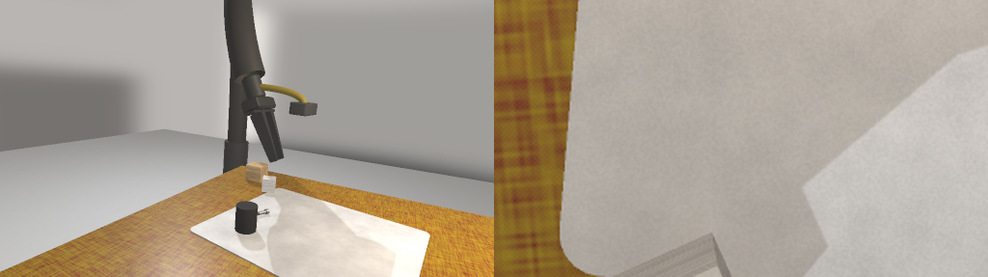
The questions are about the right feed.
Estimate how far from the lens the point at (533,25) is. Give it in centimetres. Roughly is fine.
16 centimetres.
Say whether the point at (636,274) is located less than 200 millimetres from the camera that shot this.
Yep.
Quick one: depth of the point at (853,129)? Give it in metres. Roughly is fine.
0.17 metres.
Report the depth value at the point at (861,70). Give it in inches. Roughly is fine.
7 inches.
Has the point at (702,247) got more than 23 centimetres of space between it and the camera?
Nope.
